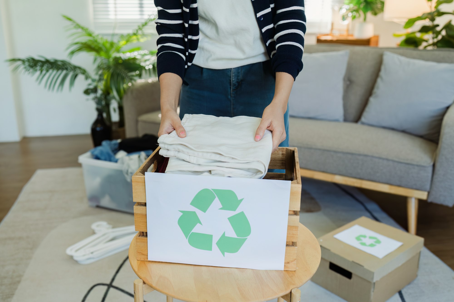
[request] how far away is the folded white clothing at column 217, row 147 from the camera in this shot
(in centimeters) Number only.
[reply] 130
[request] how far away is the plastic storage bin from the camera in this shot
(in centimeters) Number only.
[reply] 248
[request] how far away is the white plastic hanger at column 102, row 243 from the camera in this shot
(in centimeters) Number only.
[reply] 215
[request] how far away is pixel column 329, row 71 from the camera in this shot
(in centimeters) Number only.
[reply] 267
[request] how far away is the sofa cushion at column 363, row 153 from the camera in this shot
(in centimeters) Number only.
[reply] 228
